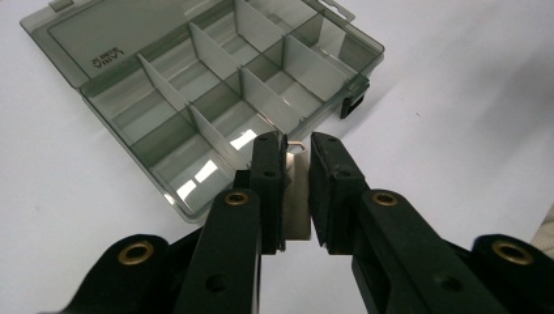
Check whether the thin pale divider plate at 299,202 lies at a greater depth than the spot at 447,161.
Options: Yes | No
No
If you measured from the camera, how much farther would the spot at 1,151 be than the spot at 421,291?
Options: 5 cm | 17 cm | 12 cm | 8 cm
17 cm
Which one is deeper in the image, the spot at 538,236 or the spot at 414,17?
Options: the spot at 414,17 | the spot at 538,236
the spot at 414,17
